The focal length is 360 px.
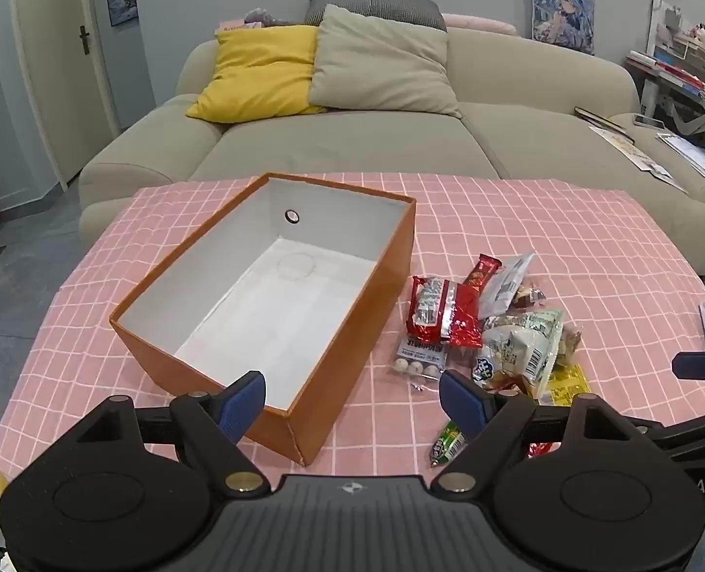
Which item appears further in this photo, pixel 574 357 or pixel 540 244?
pixel 540 244

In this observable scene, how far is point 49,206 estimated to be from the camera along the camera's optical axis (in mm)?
1621

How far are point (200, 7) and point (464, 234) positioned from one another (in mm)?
1438

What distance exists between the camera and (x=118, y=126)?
2270 millimetres

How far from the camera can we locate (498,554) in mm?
40

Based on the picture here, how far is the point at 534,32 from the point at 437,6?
42.2 cm

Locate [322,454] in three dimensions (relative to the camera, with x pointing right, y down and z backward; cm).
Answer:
(-2.8, 15.8, -31.4)

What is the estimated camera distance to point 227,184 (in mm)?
696

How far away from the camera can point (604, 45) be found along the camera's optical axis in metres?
1.072

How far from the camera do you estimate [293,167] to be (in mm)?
743

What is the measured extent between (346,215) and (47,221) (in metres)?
2.041

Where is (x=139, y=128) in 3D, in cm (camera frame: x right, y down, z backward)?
(-61.0, -45.5, -84.1)

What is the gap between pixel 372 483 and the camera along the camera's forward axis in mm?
59

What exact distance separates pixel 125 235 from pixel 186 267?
320 millimetres

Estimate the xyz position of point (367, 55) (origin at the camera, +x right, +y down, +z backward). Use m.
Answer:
(0.043, -0.685, -0.922)

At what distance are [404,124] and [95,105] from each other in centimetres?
255.4

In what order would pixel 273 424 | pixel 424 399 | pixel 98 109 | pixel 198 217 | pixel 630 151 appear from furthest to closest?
1. pixel 98 109
2. pixel 630 151
3. pixel 198 217
4. pixel 424 399
5. pixel 273 424

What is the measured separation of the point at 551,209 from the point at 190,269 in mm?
625

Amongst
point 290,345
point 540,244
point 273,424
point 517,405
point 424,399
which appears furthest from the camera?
point 540,244

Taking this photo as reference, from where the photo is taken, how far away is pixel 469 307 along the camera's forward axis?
384mm

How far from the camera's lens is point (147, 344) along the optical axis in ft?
0.882

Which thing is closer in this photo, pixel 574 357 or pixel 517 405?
pixel 517 405

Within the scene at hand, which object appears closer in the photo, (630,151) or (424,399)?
(424,399)
